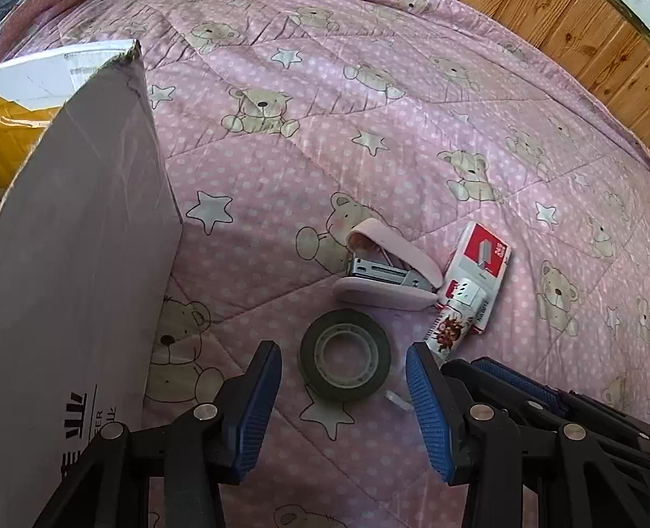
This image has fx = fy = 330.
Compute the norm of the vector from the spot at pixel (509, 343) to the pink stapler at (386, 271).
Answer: 10.5 cm
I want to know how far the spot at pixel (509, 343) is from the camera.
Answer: 19.2 cm
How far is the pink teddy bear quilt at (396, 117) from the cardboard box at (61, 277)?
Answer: 26.3 cm
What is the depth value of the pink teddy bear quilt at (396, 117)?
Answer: 25.5 cm
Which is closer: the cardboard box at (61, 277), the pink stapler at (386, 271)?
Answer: The cardboard box
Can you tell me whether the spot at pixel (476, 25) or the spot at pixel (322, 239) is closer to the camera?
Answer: The spot at pixel (322, 239)
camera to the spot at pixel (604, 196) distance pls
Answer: 30.3 cm
